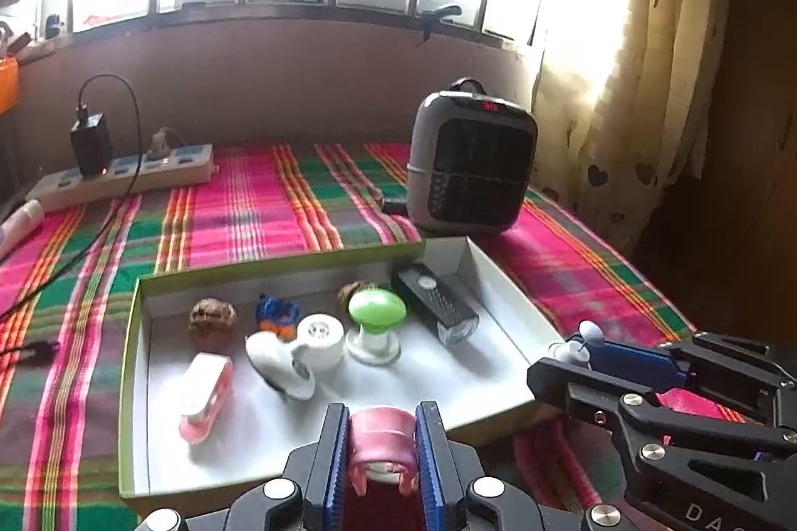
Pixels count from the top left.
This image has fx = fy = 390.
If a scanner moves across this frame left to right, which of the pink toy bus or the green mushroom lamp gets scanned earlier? the pink toy bus
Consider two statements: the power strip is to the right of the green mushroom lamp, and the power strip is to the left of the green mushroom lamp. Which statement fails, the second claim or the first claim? the first claim
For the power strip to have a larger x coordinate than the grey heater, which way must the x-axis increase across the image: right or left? left
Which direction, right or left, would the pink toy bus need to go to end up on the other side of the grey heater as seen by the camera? right
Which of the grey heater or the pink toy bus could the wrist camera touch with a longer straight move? the grey heater
